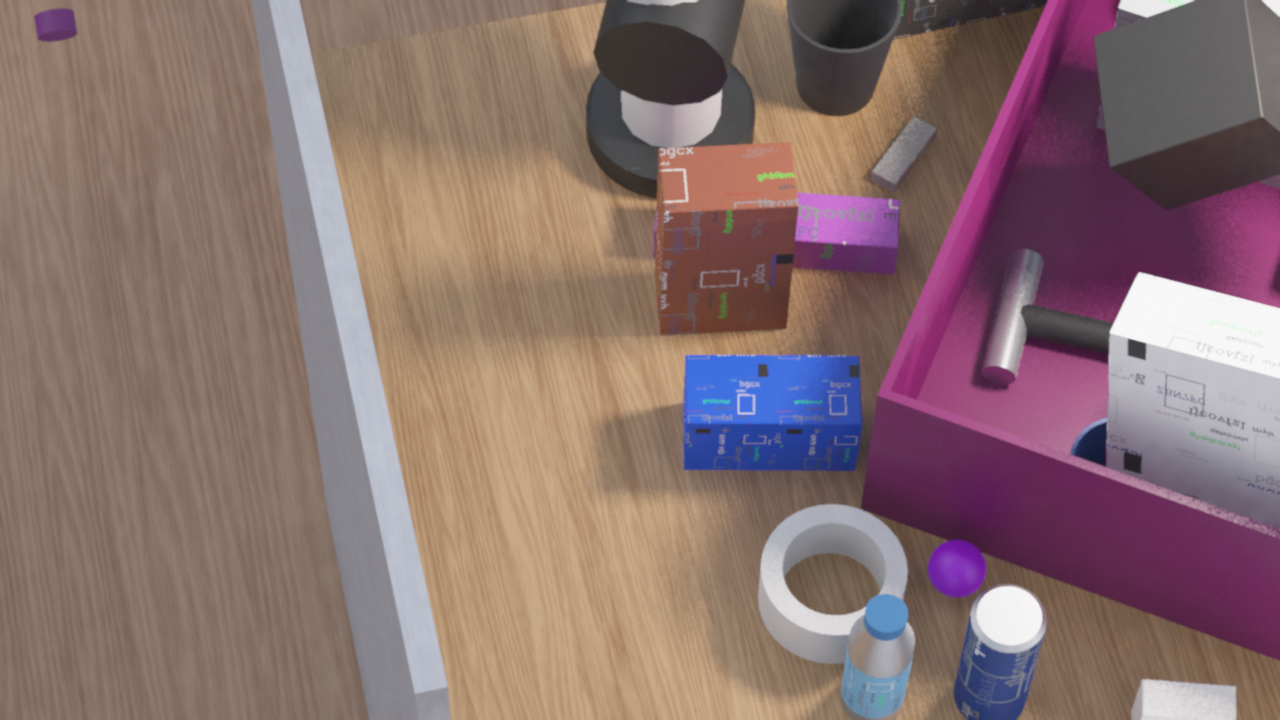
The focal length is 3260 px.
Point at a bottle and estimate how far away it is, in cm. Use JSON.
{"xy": [878, 661], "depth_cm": 228.1}
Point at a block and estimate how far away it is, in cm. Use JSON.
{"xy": [904, 154], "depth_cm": 261.1}
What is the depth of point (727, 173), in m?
2.406
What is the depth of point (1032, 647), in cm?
226.1
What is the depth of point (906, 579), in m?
2.377
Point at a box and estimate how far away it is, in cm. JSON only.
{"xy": [771, 412], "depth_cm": 242.0}
